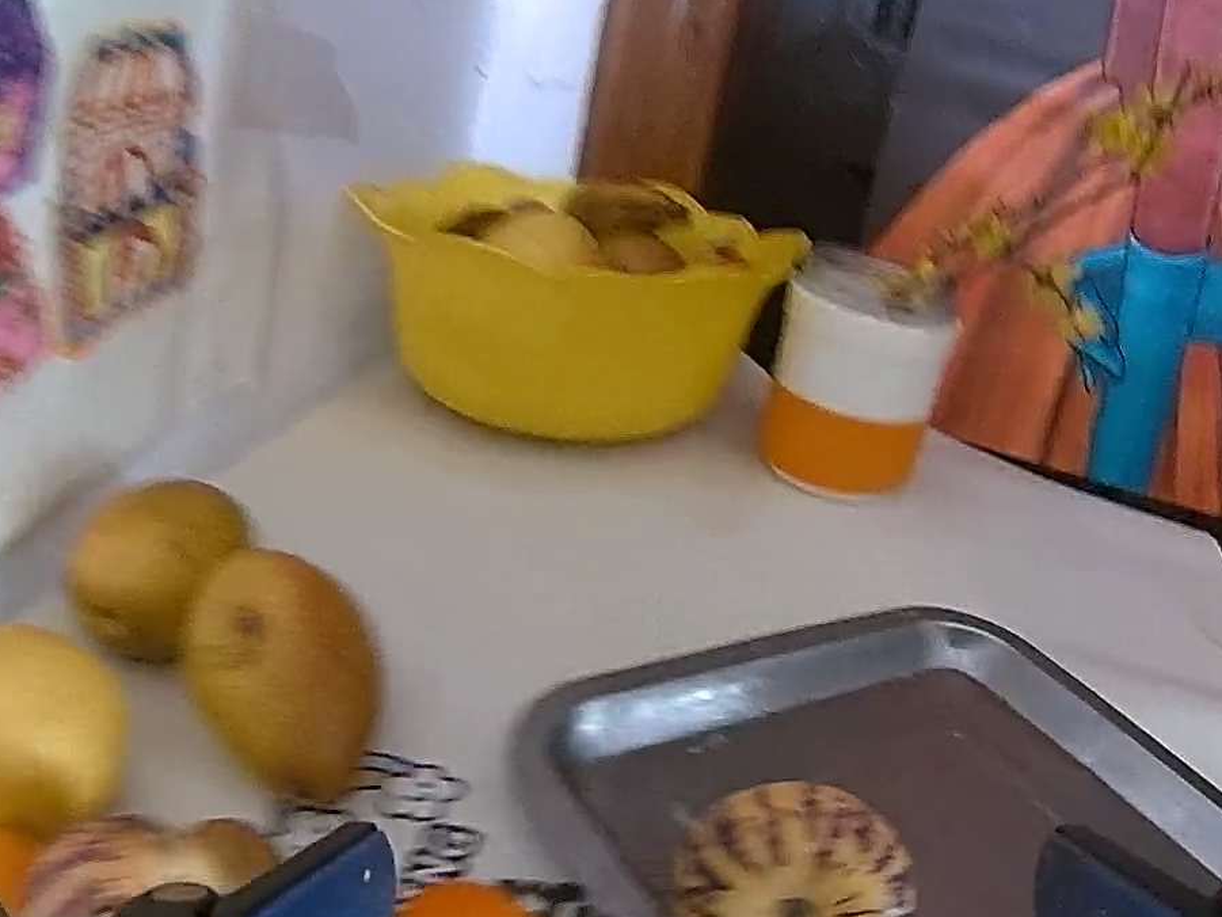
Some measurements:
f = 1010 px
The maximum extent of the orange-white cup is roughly 112mm.
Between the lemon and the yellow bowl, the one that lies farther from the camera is the yellow bowl.
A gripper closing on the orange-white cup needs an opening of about 77mm.
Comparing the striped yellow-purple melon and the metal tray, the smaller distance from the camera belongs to the striped yellow-purple melon.
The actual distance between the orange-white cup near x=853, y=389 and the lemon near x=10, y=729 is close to 358mm.
